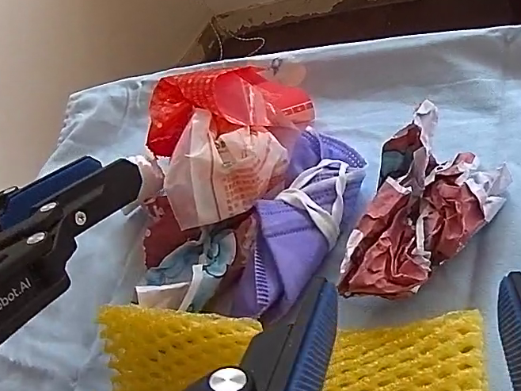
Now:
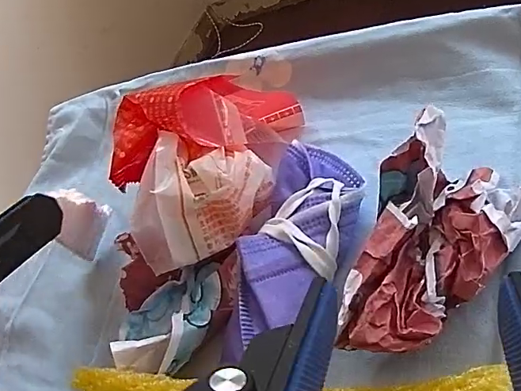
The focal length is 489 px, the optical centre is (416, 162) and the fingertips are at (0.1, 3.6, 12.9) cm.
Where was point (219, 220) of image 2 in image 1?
[241, 187]
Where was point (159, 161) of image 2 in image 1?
[194, 131]
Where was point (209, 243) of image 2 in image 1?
[230, 206]
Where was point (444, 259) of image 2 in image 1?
[431, 222]
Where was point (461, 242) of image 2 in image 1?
[446, 208]
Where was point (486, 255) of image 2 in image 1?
[466, 219]
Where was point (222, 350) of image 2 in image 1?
[233, 303]
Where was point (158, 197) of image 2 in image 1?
[192, 160]
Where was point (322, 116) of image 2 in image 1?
[330, 112]
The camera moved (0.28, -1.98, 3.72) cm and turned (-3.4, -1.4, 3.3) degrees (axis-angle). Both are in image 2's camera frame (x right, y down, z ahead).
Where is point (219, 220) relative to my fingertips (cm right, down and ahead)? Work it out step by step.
Same point in image 1: (241, 187)
Lens distortion: noticeable, but triangulation still works here
Corrected for the turn = (241, 187) rotated by (3.4, 1.4, -3.3) degrees = (256, 167)
Shift in y = 167 - 220 = -53 px
Pixels from centre = 167 - 162 = 5 px
Depth = (focal length * move down - pixels from centre * move ahead) / shift = (489 * (-1.98) - 5 * 3.72) / (-53) = (-968.22 - 18.6) / (-53) = -986.82 / (-53) = 18.6 cm
Right of the camera ≈ -8.0 cm
Down from the camera ≈ 2.4 cm
Offset = (right, down, depth) - fingertips = (-8.0, 2.4, 18.6) - (0.1, 3.6, 12.9) = (-8.1, -1.2, 5.7) cm
Between the fingers? no
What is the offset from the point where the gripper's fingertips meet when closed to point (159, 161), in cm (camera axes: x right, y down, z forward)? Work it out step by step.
Same point in image 1: (194, 131)
Lens distortion: too large to triangulate
Depth ≈ 17.0 cm
Right of the camera ≈ -9.9 cm
Down from the camera ≈ 0.0 cm
Offset = (right, down, depth) - fingertips = (-9.9, 0.0, 17.0) - (0.1, 3.6, 12.9) = (-10.0, -3.6, 4.1) cm
Between the fingers? no
